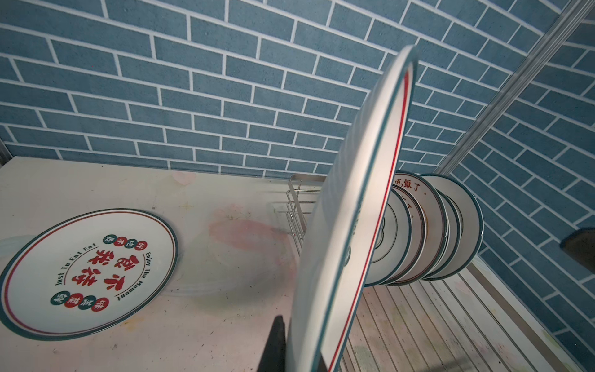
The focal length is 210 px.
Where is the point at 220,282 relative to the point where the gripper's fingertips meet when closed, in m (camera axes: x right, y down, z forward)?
(-0.117, 0.075, 0.261)

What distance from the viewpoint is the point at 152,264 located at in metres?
0.344

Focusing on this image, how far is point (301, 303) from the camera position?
0.069m

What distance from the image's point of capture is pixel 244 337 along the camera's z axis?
310 mm

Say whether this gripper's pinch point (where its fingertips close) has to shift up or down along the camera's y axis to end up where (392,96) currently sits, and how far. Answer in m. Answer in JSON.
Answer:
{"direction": "up", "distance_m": 0.081}

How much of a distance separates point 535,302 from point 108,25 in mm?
1085

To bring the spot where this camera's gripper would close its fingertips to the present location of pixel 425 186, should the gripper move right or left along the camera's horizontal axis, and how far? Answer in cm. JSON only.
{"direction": "right", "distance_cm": 23.1}

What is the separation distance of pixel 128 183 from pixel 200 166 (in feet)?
0.532

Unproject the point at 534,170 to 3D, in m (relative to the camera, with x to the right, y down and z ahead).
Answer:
(0.650, -0.082, 0.554)

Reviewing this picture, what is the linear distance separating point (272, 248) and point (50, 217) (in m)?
0.389

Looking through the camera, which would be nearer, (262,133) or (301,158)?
(262,133)

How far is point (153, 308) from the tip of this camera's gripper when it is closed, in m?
0.304

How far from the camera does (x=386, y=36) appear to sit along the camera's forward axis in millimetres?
444

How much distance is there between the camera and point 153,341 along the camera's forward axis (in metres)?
0.280

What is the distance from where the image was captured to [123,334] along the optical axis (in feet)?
0.904

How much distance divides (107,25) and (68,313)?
1.366ft

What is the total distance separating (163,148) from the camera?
503 millimetres

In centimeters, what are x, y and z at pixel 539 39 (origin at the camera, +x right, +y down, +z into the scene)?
(62.5, -38.5, 52.5)

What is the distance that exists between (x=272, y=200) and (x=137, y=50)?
1.235 ft

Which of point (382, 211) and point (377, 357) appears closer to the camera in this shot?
point (382, 211)

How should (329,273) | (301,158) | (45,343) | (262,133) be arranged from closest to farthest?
1. (329,273)
2. (45,343)
3. (262,133)
4. (301,158)

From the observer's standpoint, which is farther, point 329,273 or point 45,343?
point 45,343

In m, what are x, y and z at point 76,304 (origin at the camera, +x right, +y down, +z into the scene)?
(-0.288, 0.126, 0.279)

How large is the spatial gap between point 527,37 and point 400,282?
0.664 metres

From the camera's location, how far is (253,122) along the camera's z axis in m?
0.506

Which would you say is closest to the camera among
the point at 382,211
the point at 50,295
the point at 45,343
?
the point at 382,211

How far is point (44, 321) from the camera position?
0.830ft
